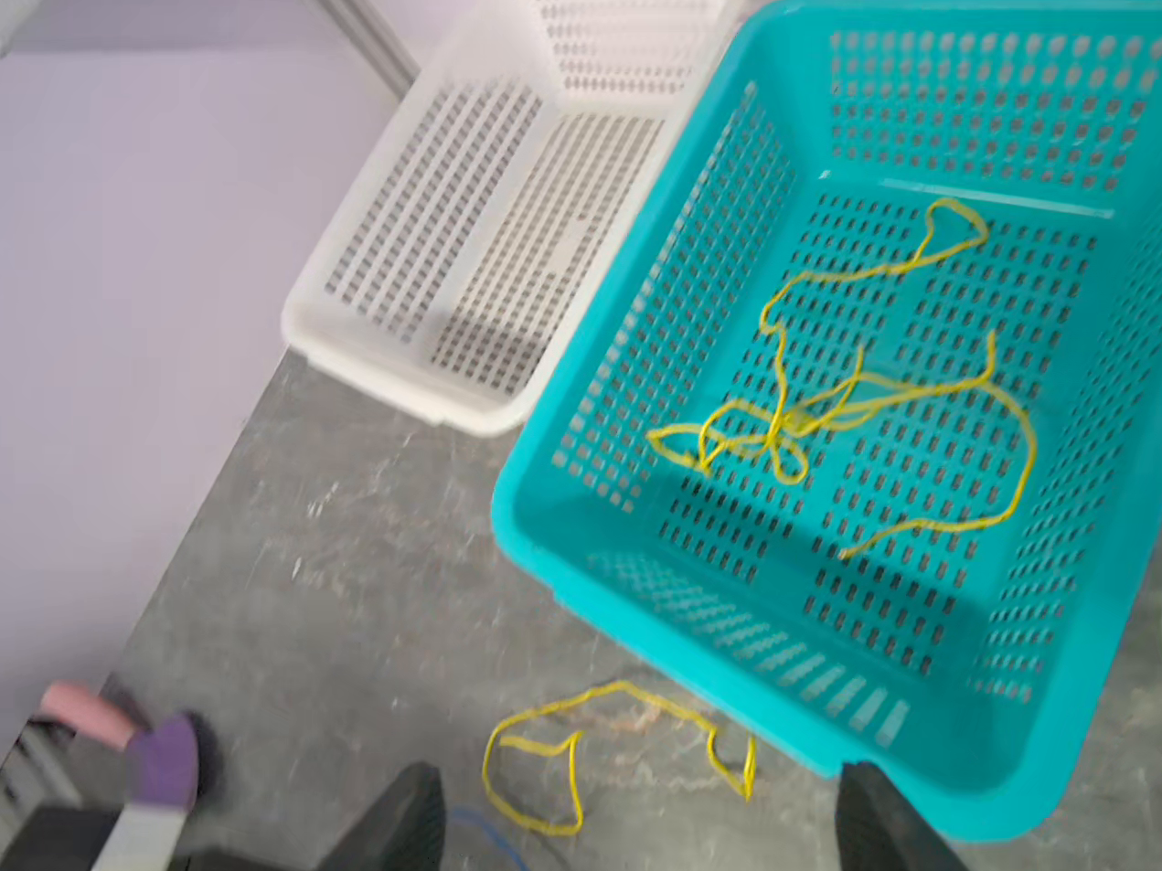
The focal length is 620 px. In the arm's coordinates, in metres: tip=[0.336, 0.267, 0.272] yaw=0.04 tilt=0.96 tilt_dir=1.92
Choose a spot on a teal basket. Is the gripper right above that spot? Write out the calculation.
Teal basket: at (1082, 107)
Spot straight below the gripper: (835, 758)
Offset right in the picture ≈ 0.172 m
Offset up in the picture ≈ 0.288 m
Picture right, in the arm's axes = (cos(yaw), sin(yaw)) = (cos(0.04), sin(0.04)) = (0.999, 0.040)
Picture up, in the arm's axes = (-sin(yaw), cos(yaw)) = (-0.040, 0.999)
Move = offset right × picture right + offset up × picture up = 0.172 × (0.999, 0.040) + 0.288 × (-0.040, 0.999) = (0.160, 0.295) m
New position = tip + move = (0.336, 0.267) + (0.160, 0.295) = (0.496, 0.562) m
Distance to move = √(0.160² + 0.295²) = 0.336 m
Lined up (within 0.02 m)? 0.336 ≥ 0.02, so no
